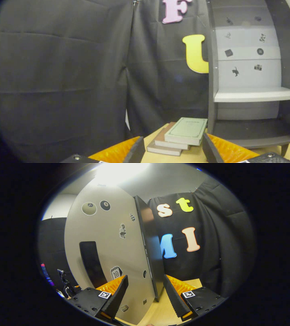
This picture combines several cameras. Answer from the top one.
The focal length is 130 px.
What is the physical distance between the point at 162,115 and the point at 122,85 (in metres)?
0.442

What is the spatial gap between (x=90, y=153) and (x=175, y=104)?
870 millimetres

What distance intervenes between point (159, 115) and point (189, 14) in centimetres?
100.4

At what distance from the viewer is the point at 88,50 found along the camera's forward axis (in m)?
0.898

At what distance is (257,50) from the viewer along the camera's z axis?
1.539 feet

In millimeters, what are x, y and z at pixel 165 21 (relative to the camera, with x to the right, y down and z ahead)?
(153, -602, 1009)

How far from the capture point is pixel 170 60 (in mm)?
945

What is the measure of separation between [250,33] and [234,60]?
0.218 meters

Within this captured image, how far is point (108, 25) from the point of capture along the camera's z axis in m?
1.020

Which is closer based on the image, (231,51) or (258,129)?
(258,129)

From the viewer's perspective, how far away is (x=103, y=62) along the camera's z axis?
99.1 cm

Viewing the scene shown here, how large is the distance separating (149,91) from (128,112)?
1.081ft

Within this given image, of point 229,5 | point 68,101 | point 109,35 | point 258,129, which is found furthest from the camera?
point 109,35

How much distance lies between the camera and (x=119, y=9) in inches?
43.09

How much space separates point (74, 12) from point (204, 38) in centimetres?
106.8

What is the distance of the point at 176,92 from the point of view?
3.000 feet

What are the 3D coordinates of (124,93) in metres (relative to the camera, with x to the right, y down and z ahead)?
(-0.179, 0.122, 1.105)

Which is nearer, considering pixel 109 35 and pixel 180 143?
pixel 180 143

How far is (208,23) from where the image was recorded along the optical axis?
0.361 meters

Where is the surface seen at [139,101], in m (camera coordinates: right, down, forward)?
(-0.050, 0.195, 1.092)

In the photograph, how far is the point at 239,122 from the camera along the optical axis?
51.1 cm

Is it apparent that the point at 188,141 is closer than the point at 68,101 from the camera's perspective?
Yes

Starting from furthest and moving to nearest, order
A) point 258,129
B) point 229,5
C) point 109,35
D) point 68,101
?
point 109,35
point 68,101
point 229,5
point 258,129
